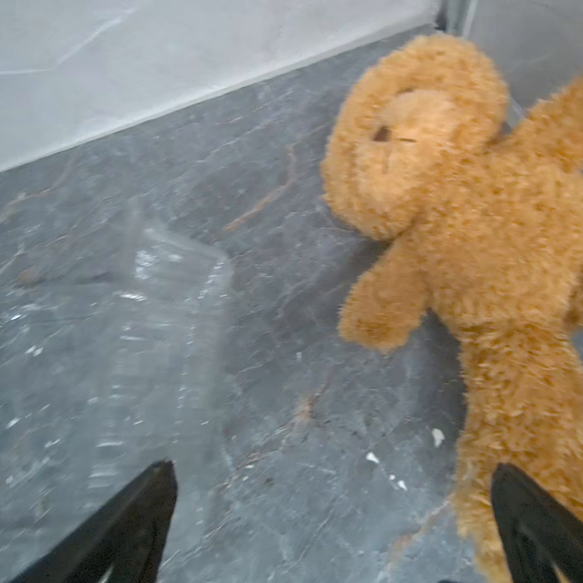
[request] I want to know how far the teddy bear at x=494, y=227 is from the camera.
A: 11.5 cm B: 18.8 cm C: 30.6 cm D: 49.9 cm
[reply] B
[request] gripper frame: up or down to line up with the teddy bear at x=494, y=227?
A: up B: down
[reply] A
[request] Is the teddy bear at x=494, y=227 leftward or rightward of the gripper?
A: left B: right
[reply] B
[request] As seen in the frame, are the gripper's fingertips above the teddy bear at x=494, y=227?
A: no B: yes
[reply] A
